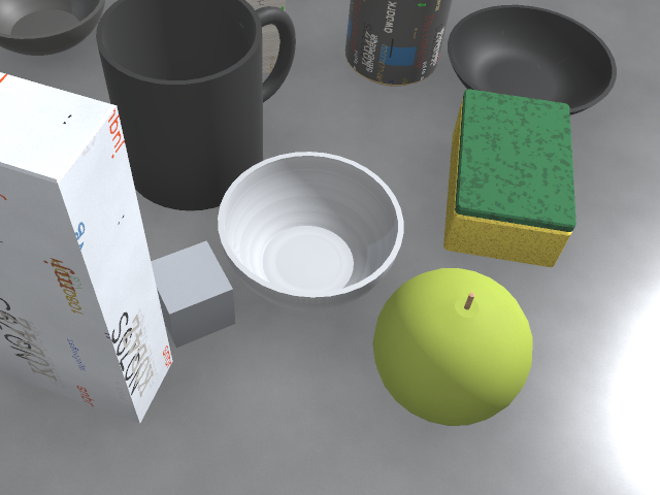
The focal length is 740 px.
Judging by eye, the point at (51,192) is 22 centimeters from the camera.
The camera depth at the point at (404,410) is 37 centimeters.
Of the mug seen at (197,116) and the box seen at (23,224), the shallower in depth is the box.
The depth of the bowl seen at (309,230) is 43 centimeters.
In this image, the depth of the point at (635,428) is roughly 37 centimeters.
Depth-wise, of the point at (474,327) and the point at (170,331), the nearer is the point at (474,327).
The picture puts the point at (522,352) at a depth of 33 centimeters.
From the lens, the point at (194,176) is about 41 centimeters away.
